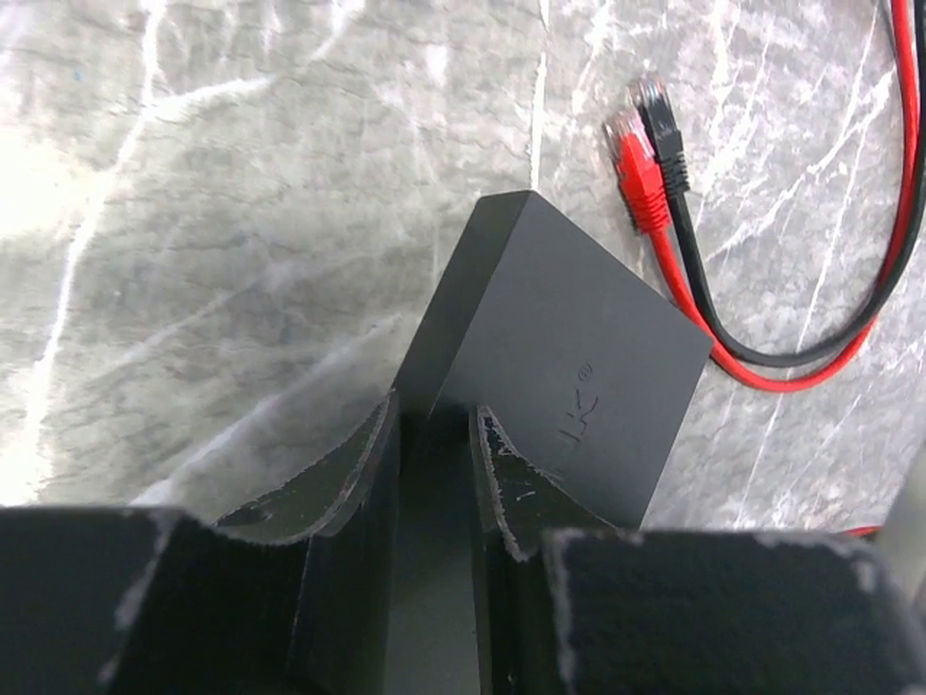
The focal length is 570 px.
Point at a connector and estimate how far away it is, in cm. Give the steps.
Position in the image: (638, 170)
Endpoints: (621, 112), (655, 232)
Apparent size = sqrt((655 - 621)^2 + (232 - 112)^2) = 125 px
Real size: about 4.2 cm
Depth = focal length * real size / apparent size = 570 * 4.2 / 125 = 19.2 cm
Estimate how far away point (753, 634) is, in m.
0.030
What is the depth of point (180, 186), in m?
0.129
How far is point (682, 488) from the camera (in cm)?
24.9
